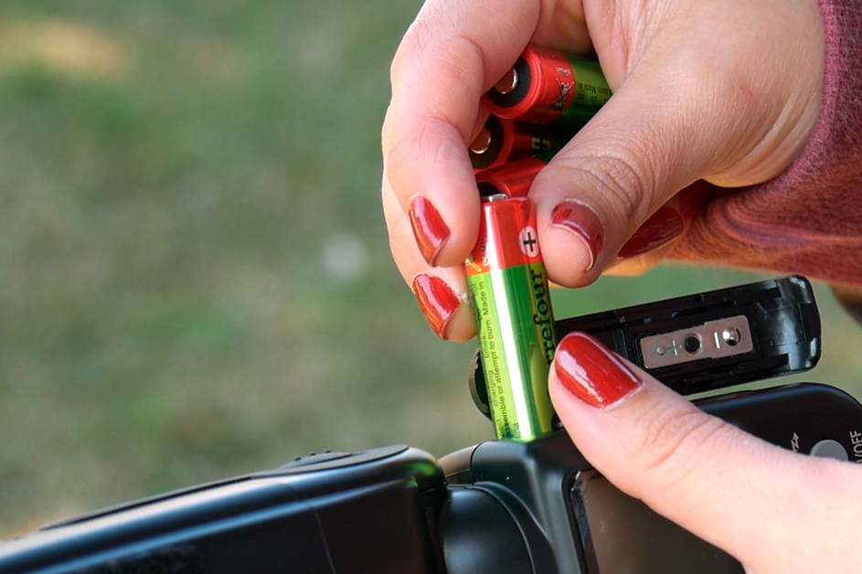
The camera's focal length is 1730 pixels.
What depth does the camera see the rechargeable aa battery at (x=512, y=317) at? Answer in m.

0.339 metres

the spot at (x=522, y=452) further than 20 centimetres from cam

yes

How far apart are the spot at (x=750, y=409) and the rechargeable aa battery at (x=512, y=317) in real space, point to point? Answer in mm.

52 millimetres

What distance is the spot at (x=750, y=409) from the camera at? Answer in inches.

13.7 inches

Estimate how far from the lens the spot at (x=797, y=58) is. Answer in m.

0.394 metres

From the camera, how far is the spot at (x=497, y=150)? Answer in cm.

39.7 centimetres

